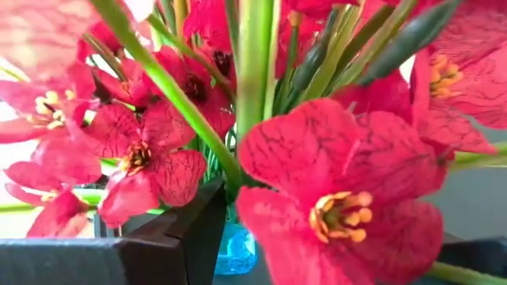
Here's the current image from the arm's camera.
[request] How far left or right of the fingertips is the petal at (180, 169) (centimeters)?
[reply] left by 3.4 cm
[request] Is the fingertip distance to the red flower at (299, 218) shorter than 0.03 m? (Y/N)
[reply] N
